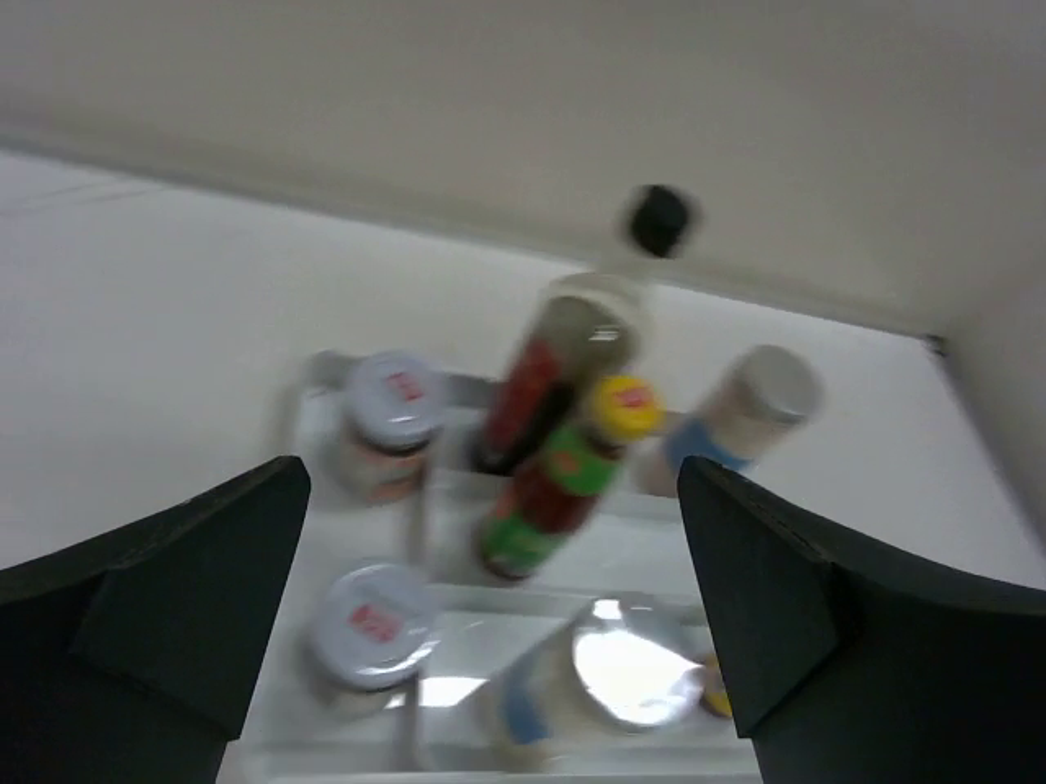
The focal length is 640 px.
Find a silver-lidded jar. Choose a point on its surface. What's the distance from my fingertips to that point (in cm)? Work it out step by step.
Where the fingertips would meet: at (490, 472), depth ≈ 14.9 cm
Silver-lidded jar: at (615, 677), depth ≈ 27.0 cm
Forward = object depth - fingertip depth = 27.0 - 14.9 = 12.1 cm
Right of the fingertips ≈ 4.9 cm
Down from the fingertips ≈ 10.1 cm
Total distance = sqrt(forward^2 + right^2 + down^2) = sqrt(12.1^2 + 4.9^2 + 10.1^2) = 16.5 cm
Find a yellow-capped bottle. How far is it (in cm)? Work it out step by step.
Pixel: (553, 490)
Opposite edges: (537, 452), (597, 498)
Apparent span = sqrt((597 - 537)^2 + (498 - 452)^2) = 76 px
Physical span ≈ 4.1 cm
Depth = focal length * physical span / apparent span = 640 * 4.1 / 76 = 34.5 cm
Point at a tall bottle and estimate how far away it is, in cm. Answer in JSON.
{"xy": [590, 330], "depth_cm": 34.8}
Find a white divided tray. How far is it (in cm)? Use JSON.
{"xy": [427, 735], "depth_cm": 36.8}
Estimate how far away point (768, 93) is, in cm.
54.1
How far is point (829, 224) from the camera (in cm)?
66.4
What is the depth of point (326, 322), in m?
0.518
